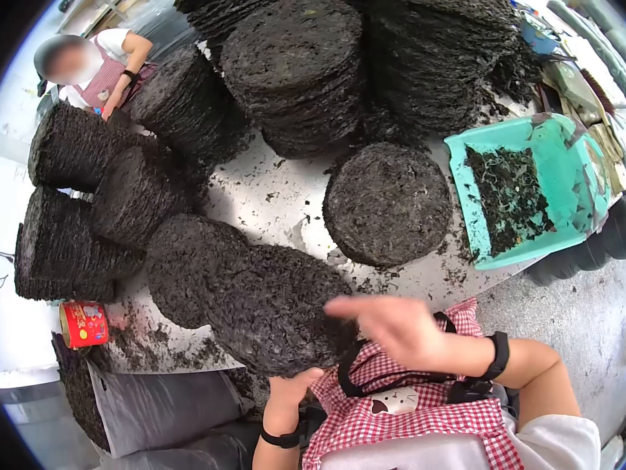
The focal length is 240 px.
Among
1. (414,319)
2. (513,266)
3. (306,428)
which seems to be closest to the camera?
(414,319)

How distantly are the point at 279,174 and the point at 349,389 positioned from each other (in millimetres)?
421

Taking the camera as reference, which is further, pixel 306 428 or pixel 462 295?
pixel 462 295

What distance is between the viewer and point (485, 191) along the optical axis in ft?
1.149

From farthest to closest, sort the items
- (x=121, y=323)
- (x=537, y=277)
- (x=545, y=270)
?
1. (x=537, y=277)
2. (x=545, y=270)
3. (x=121, y=323)

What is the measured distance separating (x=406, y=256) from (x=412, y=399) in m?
0.216

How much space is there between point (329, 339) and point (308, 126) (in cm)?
32.5

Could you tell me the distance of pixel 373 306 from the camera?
0.220 m

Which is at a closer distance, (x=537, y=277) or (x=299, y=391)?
(x=299, y=391)

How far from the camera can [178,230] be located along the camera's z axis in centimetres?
37.7

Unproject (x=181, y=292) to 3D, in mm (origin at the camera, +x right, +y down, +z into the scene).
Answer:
(-230, 97, 362)

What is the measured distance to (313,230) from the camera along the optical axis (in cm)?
43.1

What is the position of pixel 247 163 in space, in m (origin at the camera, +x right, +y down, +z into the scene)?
(-0.143, -0.153, 0.489)

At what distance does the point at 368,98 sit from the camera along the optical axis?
1.276ft

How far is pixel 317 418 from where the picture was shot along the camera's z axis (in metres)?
0.301

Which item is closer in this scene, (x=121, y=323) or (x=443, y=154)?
(x=443, y=154)

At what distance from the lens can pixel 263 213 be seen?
459mm

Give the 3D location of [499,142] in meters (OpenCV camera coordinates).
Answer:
(0.364, -0.190, 0.343)

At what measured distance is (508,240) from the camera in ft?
1.095

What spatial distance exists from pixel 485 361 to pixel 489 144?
1.290 feet

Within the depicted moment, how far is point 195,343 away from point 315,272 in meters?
0.359

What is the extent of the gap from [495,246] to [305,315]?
35.0cm

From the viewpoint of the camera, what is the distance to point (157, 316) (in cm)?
50.3
